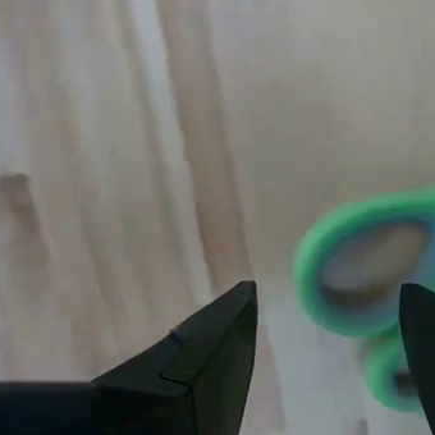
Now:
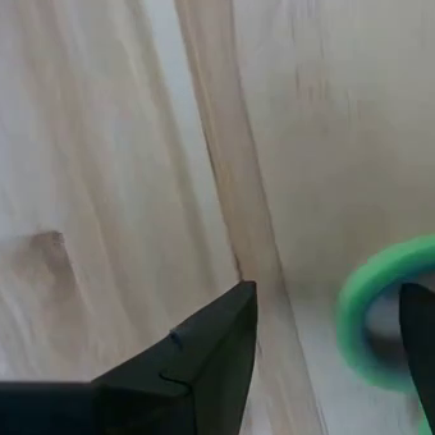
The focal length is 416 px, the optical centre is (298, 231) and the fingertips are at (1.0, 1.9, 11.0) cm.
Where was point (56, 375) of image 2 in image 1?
[18, 321]
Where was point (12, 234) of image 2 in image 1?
out of view
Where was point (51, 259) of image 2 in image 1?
[15, 201]
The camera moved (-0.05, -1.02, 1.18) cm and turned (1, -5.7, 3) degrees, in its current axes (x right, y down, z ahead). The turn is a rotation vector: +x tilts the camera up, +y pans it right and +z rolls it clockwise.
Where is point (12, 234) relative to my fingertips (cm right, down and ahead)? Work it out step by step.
Match in image 1: out of view, so can't triangulate
Depth by eye ≈ 11.7 cm
Right of the camera ≈ -8.2 cm
Down from the camera ≈ 0.1 cm
From the fingertips = (right, down, depth) - fingertips = (-8.2, 0.1, 11.7) - (1.0, 1.9, 11.0) = (-9.2, -1.8, 0.7) cm
Would closing now pinch that exact spot? no
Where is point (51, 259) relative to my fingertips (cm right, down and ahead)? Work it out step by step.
Match in image 1: (15, 201)
Lens distortion: small
Without the rotation = (15, 201) rotated by (-1, 5.7, -3) degrees = (71, 223)
Parallax in y = 223 - 259 = -36 px
Pixels from centre = 223 - 231 = -8 px
Depth = (focal length · move down - pixels from centre · move ahead) / parallax = (416 · (-1.02) - (-8) · 1.18) / (-36) = (-424.32 - (-9.44)) / (-36) = -414.88 / (-36) = 11.5 cm
Right of the camera = (x - centre x) · depth / focal length = (51 - 298) · 11.5 / 416 = -6.8 cm
Down from the camera = (y - centre y) · depth / focal length = (259 - 231) · 11.5 / 416 = 0.8 cm
From the fingertips = (right, down, depth) - fingertips = (-6.8, 0.8, 11.5) - (1.0, 1.9, 11.0) = (-7.8, -1.1, 0.5) cm
Would closing now pinch that exact spot? no
